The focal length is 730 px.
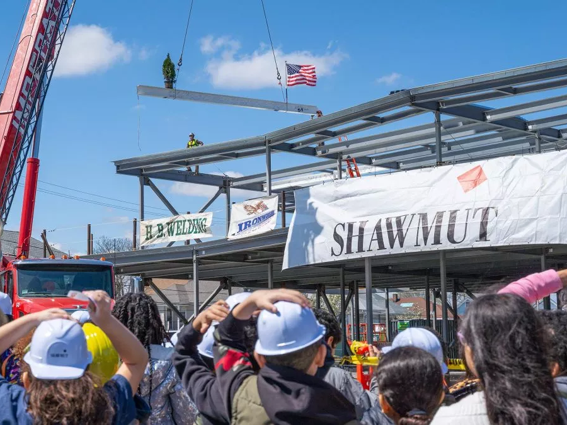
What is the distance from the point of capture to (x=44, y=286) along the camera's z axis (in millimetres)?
14411

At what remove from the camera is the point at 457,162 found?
21.0 m

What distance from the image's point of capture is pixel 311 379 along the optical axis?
8.98 feet

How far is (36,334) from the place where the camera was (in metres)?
2.57

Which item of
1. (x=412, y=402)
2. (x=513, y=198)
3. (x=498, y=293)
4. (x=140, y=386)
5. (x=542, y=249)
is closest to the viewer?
(x=498, y=293)

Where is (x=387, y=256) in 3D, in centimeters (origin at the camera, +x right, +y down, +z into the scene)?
(239, 101, 1664)

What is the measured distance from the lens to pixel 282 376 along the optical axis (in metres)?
2.74

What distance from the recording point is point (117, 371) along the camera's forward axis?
2.95 metres

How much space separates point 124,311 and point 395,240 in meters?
10.3

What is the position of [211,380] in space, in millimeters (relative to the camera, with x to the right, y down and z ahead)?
(-316, 743, 3201)

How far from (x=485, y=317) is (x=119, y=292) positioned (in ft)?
141

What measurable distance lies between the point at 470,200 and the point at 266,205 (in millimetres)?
5461

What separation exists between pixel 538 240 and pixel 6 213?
1305 cm

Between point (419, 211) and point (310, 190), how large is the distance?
2.72 m

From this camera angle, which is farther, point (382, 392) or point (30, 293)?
point (30, 293)

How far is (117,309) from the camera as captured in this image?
13.5ft

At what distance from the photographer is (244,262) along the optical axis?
70.2 feet

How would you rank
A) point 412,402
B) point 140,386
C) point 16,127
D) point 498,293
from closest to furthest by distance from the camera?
point 498,293 → point 412,402 → point 140,386 → point 16,127

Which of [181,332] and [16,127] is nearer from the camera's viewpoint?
[181,332]

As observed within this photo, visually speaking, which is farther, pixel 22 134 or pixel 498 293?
pixel 22 134

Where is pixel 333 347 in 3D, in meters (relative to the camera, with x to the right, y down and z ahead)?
(0.31, 0.83, 4.45)

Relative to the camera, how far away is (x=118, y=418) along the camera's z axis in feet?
8.89

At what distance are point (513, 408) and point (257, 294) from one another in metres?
1.08
